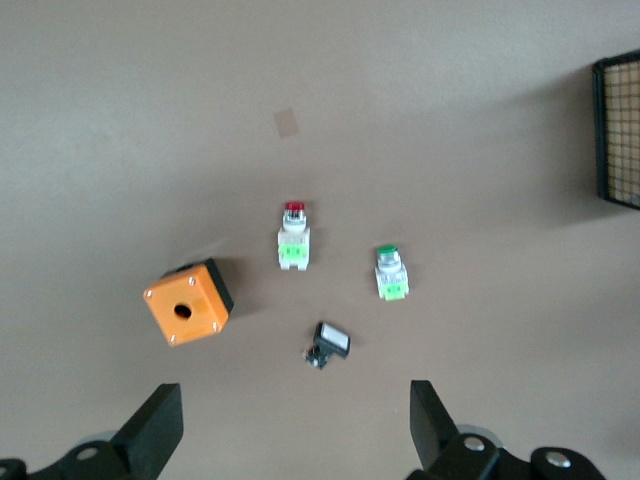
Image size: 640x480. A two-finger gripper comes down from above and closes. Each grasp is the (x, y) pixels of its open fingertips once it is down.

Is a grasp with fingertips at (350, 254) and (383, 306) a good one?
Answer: No

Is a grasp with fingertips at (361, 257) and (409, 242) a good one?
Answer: Yes

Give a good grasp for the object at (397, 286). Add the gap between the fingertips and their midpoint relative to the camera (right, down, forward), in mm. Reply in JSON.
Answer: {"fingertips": [[367, 273], [411, 264]], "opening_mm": 57, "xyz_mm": [85, 31, 496]}

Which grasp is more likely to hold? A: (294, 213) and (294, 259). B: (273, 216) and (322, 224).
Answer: B

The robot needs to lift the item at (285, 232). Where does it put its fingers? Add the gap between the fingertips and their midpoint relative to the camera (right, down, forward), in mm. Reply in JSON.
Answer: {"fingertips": [[271, 233], [317, 234]], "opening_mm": 57, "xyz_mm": [-36, -13, 486]}

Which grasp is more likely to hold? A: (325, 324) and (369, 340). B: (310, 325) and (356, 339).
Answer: B

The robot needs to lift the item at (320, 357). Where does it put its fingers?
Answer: [[305, 333], [351, 351]]

